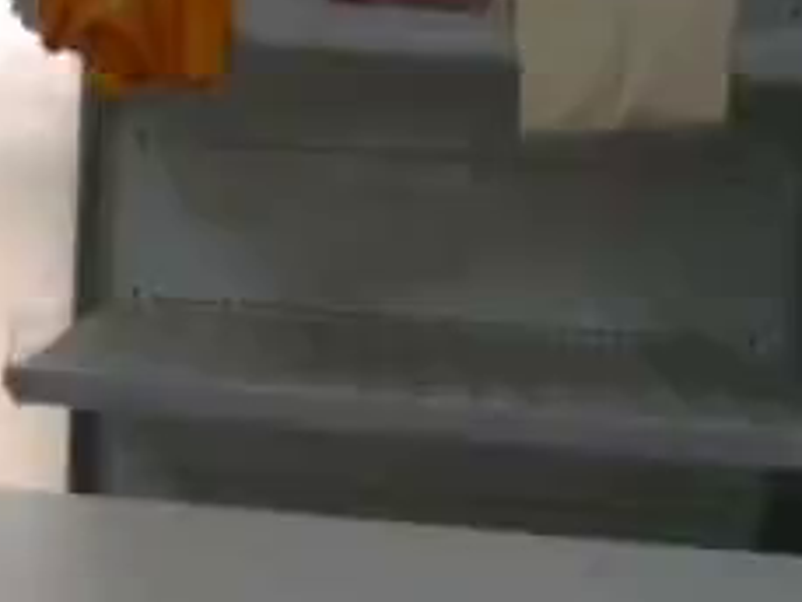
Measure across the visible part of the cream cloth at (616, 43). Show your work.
Real span ≈ 19.6 cm
Edge pixels: (516, 43), (733, 43)
Apparent span = 733 - 516 = 217 px
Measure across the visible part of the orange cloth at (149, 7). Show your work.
Real span ≈ 18.4 cm
Edge pixels: (40, 7), (232, 7)
Apparent span = 232 - 40 = 192 px
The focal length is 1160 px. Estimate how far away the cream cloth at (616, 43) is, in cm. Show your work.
Distance = focal length * real span / apparent span = 1160 * 19.6 / 217 = 104.8 cm
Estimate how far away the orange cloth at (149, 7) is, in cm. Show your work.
Distance = focal length * real span / apparent span = 1160 * 18.4 / 192 = 111.2 cm
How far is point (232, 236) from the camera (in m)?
1.51
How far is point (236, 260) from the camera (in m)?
1.52
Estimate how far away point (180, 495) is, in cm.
159.2
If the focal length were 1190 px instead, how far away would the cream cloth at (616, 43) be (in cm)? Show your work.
Distance = focal length * real span / apparent span = 1190 * 19.6 / 217 = 107.5 cm
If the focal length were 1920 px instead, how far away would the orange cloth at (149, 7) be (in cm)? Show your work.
Distance = focal length * real span / apparent span = 1920 * 18.4 / 192 = 184.0 cm
